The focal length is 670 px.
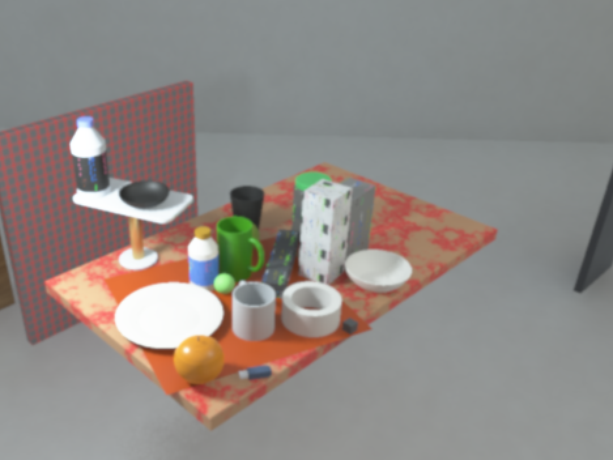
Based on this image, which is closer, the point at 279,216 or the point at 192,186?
the point at 279,216

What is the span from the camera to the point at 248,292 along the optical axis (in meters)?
1.22

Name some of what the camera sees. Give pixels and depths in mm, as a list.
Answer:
- box [324,231]: 1301 mm
- bottle [90,161]: 1268 mm
- bowl [144,194]: 1329 mm
- cup [247,207]: 1465 mm

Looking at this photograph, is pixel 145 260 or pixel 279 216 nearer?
pixel 145 260

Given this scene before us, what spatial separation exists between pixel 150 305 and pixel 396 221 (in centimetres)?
64.0

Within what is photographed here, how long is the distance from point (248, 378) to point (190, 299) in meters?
0.24

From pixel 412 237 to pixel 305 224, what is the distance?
331 mm

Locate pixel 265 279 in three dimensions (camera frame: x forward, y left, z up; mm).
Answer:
(1303, 79, -96)

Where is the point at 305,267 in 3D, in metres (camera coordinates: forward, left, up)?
(1.366, 0.003, -0.076)

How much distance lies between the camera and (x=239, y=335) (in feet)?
3.91

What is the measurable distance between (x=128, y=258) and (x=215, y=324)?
0.31 meters

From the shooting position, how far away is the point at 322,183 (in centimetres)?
132.1

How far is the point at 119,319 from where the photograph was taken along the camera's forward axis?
3.914 feet

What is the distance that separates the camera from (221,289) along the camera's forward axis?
1.29m

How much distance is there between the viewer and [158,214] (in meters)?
1.27

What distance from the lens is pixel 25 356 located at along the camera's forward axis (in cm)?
242.1

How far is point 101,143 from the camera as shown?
127.3 cm
